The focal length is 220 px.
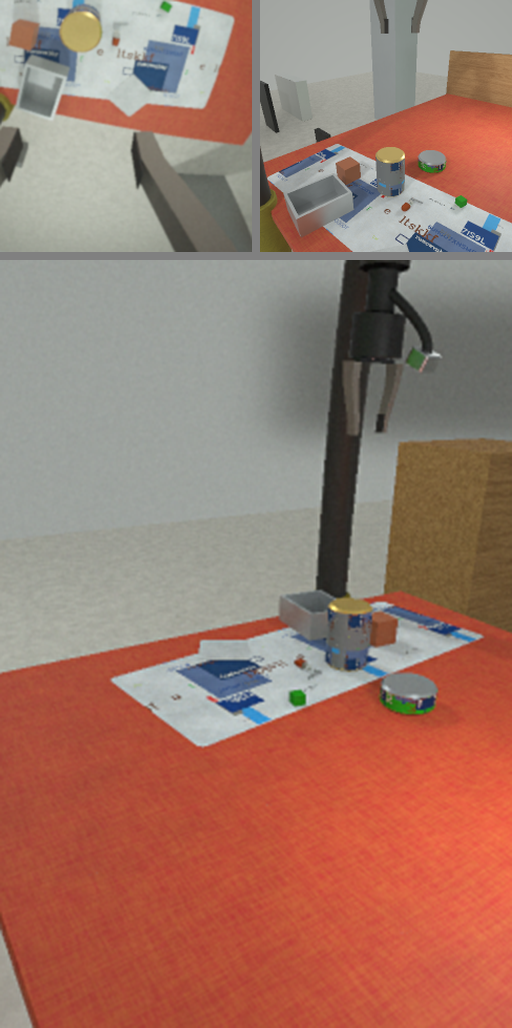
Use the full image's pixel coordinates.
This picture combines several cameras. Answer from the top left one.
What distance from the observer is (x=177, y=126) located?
2.097 feet

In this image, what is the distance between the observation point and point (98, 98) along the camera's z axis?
1.802 ft

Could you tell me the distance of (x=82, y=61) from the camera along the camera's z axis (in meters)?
0.480

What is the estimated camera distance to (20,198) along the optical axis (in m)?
2.120

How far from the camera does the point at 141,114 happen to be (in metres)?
0.596

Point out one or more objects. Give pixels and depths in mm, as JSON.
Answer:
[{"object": "can", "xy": [82, 29], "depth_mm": 332}, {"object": "block", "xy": [23, 34], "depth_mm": 376}, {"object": "bin", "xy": [41, 87], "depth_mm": 506}, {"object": "tile", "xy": [131, 96], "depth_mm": 553}, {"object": "plug", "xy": [116, 39], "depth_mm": 444}]

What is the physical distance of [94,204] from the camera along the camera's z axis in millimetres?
2249

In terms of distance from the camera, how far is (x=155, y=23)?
44.5 centimetres

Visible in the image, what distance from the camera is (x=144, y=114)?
1.958ft
